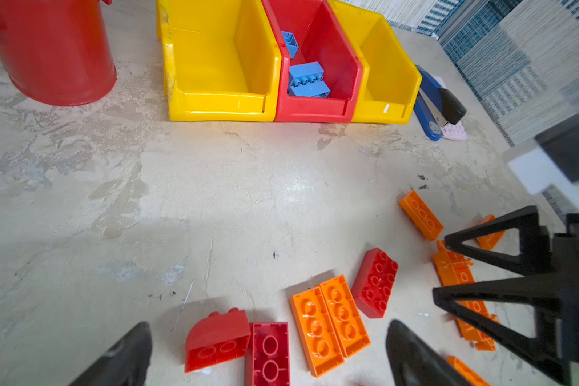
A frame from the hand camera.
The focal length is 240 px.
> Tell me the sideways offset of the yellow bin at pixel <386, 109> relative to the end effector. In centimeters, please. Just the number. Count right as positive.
18.3
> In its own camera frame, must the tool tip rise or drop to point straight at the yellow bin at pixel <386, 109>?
up
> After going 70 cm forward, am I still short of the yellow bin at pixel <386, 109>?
No
